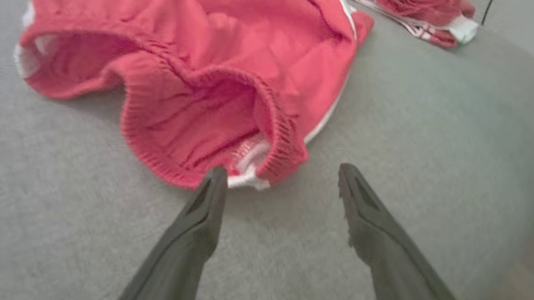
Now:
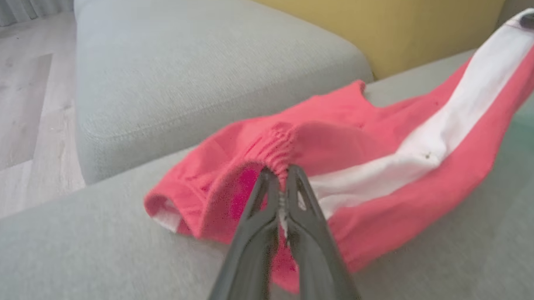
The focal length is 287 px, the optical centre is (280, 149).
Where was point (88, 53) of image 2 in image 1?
out of view
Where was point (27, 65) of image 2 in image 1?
out of view
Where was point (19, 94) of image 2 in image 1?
out of view
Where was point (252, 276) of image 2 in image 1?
on the gripper
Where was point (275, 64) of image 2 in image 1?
out of view
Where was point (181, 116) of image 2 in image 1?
out of view
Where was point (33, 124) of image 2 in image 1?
out of view
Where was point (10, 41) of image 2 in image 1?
out of view
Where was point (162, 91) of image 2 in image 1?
out of view
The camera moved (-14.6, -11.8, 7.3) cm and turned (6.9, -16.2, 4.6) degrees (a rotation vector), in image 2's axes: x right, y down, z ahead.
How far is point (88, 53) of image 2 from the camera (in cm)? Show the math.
Same point in image 1: out of view, so can't triangulate
Estimated depth ≈ 63.9 cm
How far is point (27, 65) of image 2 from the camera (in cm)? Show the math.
Same point in image 1: out of view, so can't triangulate
Estimated depth ≈ 163.4 cm
